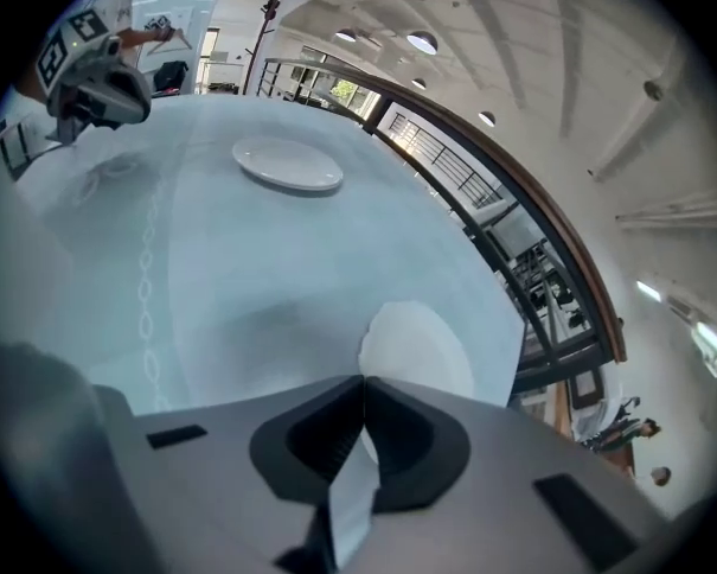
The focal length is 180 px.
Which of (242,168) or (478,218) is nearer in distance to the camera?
(242,168)

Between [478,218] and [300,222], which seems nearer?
[300,222]

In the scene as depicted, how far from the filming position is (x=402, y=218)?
313 mm

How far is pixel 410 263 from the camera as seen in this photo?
252 millimetres

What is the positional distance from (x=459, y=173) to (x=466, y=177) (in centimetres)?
29.8

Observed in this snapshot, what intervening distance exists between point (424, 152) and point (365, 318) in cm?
780.0

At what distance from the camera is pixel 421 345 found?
0.18 metres

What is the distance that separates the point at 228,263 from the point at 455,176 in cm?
735.2

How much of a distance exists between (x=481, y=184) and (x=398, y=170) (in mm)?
6513

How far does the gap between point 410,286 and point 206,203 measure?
0.26 m

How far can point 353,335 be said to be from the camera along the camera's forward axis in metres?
0.16

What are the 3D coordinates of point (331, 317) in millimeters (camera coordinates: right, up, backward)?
(-24, -27, -157)

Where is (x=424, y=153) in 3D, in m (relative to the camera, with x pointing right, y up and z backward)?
(2.459, 5.015, -5.605)

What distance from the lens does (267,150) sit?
239 mm

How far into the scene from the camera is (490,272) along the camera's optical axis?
1.350 feet

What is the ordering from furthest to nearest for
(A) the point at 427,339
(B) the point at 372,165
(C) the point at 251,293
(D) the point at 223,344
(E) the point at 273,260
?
1. (B) the point at 372,165
2. (A) the point at 427,339
3. (E) the point at 273,260
4. (C) the point at 251,293
5. (D) the point at 223,344

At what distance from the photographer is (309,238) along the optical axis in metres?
0.19

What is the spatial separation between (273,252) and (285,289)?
0.138 ft

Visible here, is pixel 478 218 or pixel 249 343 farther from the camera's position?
pixel 478 218

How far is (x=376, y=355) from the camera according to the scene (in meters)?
0.15

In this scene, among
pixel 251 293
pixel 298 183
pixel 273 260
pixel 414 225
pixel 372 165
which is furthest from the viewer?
pixel 372 165

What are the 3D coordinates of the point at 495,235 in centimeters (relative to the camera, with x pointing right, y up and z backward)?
(458.7, 173.6, -501.0)

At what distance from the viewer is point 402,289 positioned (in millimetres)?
216
